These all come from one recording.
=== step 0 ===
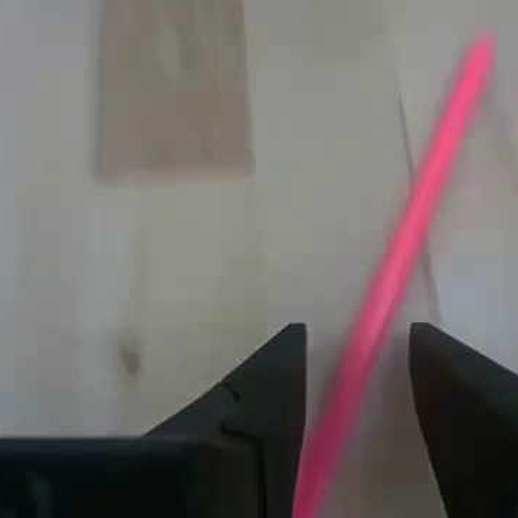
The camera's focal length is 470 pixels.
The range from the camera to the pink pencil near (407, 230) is 125 millimeters.
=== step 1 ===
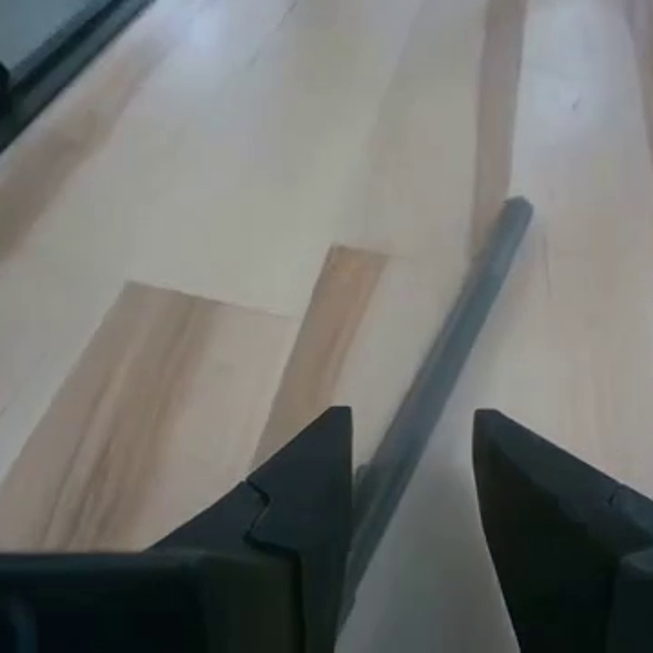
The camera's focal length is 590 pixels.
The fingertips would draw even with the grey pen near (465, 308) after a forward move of 38 millimeters.
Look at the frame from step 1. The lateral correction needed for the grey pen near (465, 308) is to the right.
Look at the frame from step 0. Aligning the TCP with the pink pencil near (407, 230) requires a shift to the right.
